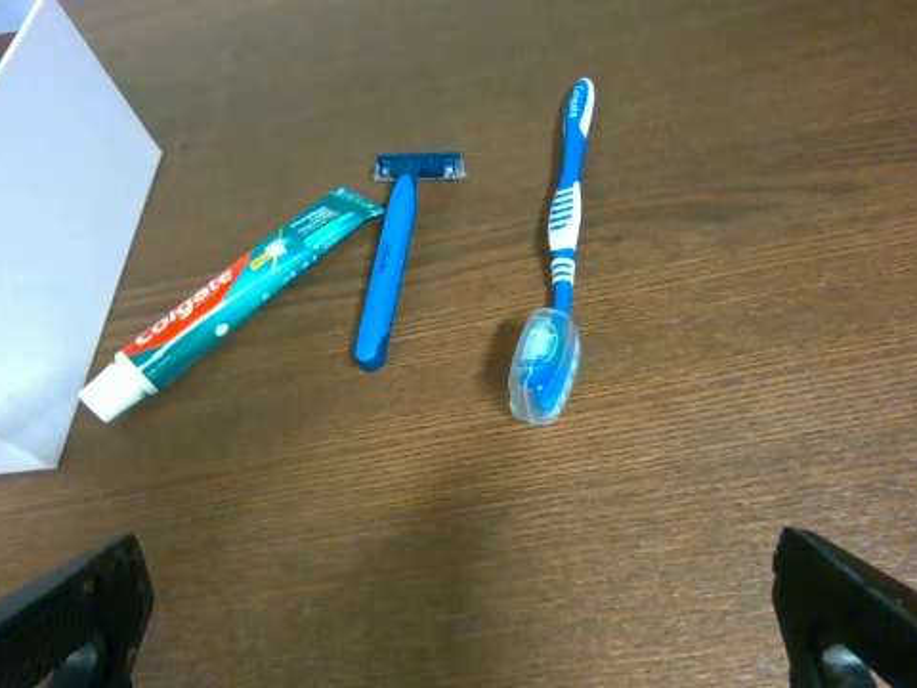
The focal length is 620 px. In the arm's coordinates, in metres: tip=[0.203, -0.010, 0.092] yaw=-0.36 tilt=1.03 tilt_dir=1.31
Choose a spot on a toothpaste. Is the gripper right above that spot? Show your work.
Toothpaste: pixel (176, 341)
Where the gripper would land: (506, 658)
Offset right in the image ≈ -0.122 m
Offset up in the image ≈ 0.112 m
Image right, in the arm's axes = (cos(yaw), sin(yaw)) = (cos(-0.36), sin(-0.36)) = (0.936, -0.352)
Image up, in the arm's axes = (-sin(yaw), cos(yaw)) = (0.352, 0.936)
Move = offset right * image right + offset up * image up = -0.122 * (0.936, -0.352) + 0.112 * (0.352, 0.936) = (-0.075, 0.148) m
Goal = tip + move = (0.203, -0.010) + (-0.075, 0.148) = (0.128, 0.138) m
Length of the move = sqrt((-0.075)^2 + 0.148^2) = 0.166 m
Lined up (within 0.02 m)? 0.166 >= 0.02, so no
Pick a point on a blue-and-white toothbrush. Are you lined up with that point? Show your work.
Blue-and-white toothbrush: pixel (541, 365)
Where the gripper would land: (506, 658)
Offset right in the image ≈ 0.018 m
Offset up in the image ≈ 0.085 m
Image right, in the arm's axes = (cos(yaw), sin(yaw)) = (cos(-0.36), sin(-0.36)) = (0.936, -0.352)
Image up, in the arm's axes = (-sin(yaw), cos(yaw)) = (0.352, 0.936)
Move = offset right * image right + offset up * image up = 0.018 * (0.936, -0.352) + 0.085 * (0.352, 0.936) = (0.047, 0.073) m
Goal = tip + move = (0.203, -0.010) + (0.047, 0.073) = (0.250, 0.063) m
Length of the move = sqrt(0.047^2 + 0.073^2) = 0.087 m
Lined up (within 0.02 m)? 0.087 >= 0.02, so no
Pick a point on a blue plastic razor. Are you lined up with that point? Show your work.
Blue plastic razor: pixel (402, 169)
Where the gripper would land: (506, 658)
Offset right in the image ≈ -0.038 m
Offset up in the image ≈ 0.208 m
Image right, in the arm's axes = (cos(yaw), sin(yaw)) = (cos(-0.36), sin(-0.36)) = (0.936, -0.352)
Image up, in the arm's axes = (-sin(yaw), cos(yaw)) = (0.352, 0.936)
Move = offset right * image right + offset up * image up = -0.038 * (0.936, -0.352) + 0.208 * (0.352, 0.936) = (0.038, 0.208) m
Goal = tip + move = (0.203, -0.010) + (0.038, 0.208) = (0.241, 0.198) m
Length of the move = sqrt(0.038^2 + 0.208^2) = 0.211 m
Lined up (within 0.02 m)? 0.211 >= 0.02, so no
